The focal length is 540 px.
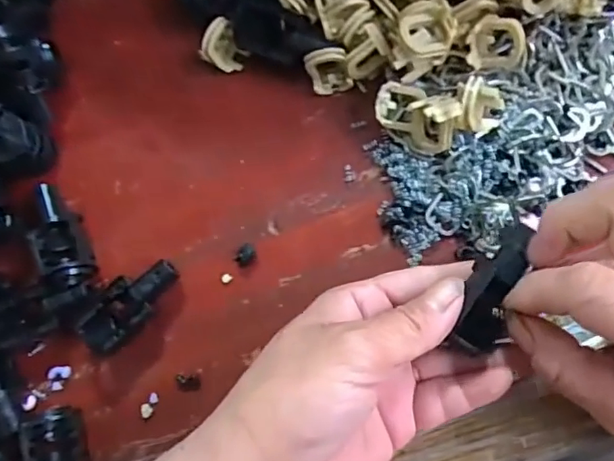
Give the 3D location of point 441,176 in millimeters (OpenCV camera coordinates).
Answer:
(65, -26, 258)

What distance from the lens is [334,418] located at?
0.551 feet

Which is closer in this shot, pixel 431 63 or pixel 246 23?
pixel 431 63

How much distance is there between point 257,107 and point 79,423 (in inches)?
7.37

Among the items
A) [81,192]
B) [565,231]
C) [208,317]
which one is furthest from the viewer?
[81,192]

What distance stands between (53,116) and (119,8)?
72 mm

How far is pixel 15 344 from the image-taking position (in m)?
0.30

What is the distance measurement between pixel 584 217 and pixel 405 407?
0.10 m

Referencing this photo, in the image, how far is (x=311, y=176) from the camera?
0.929ft

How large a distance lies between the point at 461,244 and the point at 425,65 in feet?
0.29

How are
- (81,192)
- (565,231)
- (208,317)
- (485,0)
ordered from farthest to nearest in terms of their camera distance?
(81,192) > (208,317) > (485,0) > (565,231)

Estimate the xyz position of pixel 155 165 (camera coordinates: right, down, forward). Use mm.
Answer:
(-81, -35, 308)

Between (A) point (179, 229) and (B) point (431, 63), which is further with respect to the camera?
(A) point (179, 229)

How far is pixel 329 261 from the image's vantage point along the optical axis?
275 millimetres

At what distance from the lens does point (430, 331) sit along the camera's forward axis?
187 mm

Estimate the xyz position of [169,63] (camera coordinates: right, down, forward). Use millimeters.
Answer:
(-74, -91, 314)

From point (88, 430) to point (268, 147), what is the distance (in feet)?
0.57

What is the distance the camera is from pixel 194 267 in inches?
11.45

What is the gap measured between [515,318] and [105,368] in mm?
211

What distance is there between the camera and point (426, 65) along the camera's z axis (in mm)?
257

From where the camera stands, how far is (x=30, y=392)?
0.30 meters

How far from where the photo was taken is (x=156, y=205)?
0.997 ft

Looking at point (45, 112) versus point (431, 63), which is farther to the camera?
point (45, 112)
